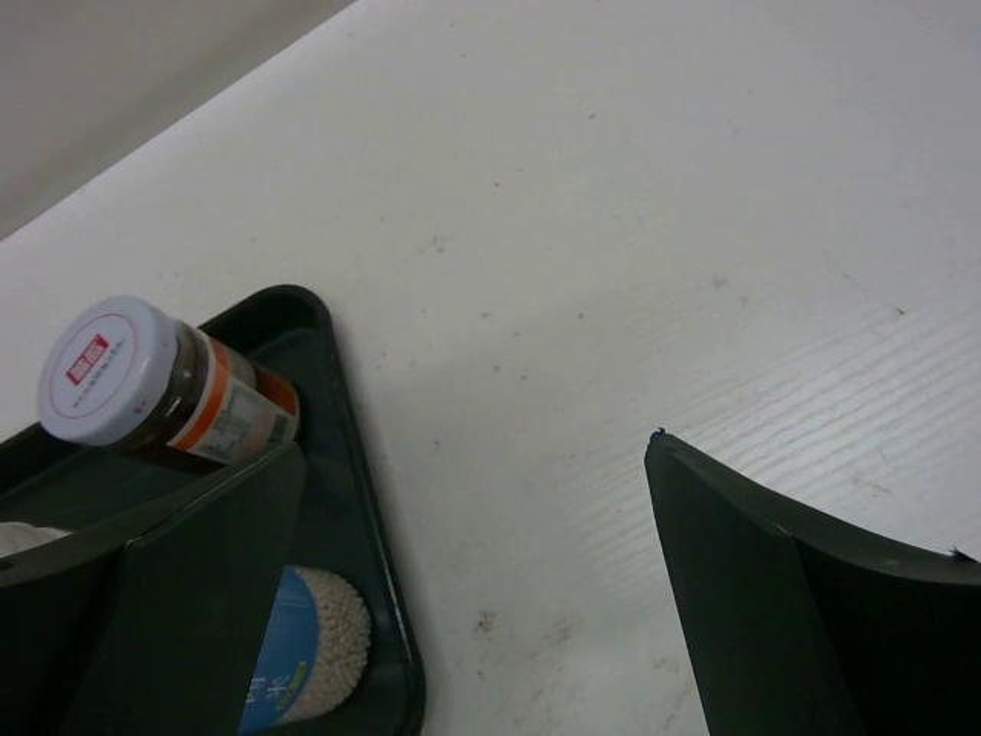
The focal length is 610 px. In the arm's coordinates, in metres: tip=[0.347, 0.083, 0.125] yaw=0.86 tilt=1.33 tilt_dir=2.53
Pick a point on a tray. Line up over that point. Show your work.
Tray: at (55, 483)
Going straight down, the gripper lands at: (583, 527)
Gap right in the image ≈ -0.316 m
Gap up in the image ≈ 0.048 m
Image right, in the arm's axes = (cos(yaw), sin(yaw)) = (cos(0.86), sin(0.86)) = (0.652, 0.758)
Image up, in the arm's axes = (-sin(yaw), cos(yaw)) = (-0.758, 0.652)
Move = gap right * image right + gap up * image up = -0.316 * (0.652, 0.758) + 0.048 * (-0.758, 0.652) = (-0.242, -0.208) m
New position = tip + move = (0.347, 0.083) + (-0.242, -0.208) = (0.105, -0.125) m
Length of the move = sqrt((-0.242)^2 + (-0.208)^2) = 0.319 m
Already lined up (within 0.02 m)? 0.319 >= 0.02, so no
